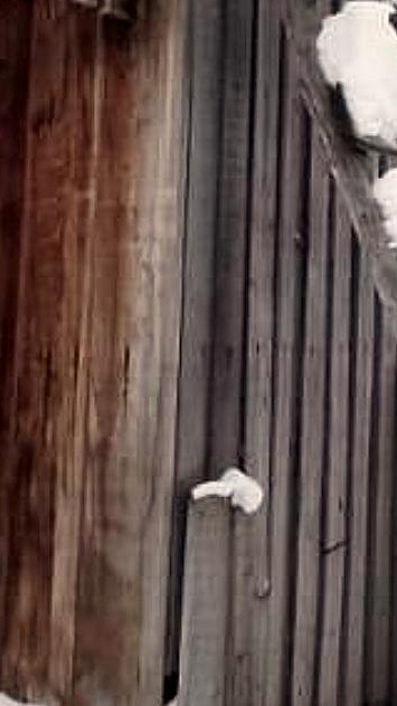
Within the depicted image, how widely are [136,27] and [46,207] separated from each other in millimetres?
729

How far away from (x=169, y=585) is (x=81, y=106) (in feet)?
5.57

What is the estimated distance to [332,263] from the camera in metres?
5.70

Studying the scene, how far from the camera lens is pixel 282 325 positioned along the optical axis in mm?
5447

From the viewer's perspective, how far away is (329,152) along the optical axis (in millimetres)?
4390

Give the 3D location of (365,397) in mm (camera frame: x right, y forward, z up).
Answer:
(645, 5833, -169)

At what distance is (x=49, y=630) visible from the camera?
5292mm

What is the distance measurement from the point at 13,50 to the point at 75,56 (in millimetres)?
343

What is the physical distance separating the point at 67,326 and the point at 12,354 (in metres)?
0.28

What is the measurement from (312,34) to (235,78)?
766 mm

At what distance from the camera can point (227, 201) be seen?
5235mm

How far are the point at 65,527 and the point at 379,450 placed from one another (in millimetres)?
1361

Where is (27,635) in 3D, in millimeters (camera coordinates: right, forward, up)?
(-601, 5366, -987)

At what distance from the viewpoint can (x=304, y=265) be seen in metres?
5.56

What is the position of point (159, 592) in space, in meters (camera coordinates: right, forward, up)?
(-0.13, 5.05, -0.79)

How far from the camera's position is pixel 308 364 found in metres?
5.57

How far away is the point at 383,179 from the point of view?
172 inches

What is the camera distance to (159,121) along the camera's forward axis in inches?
200
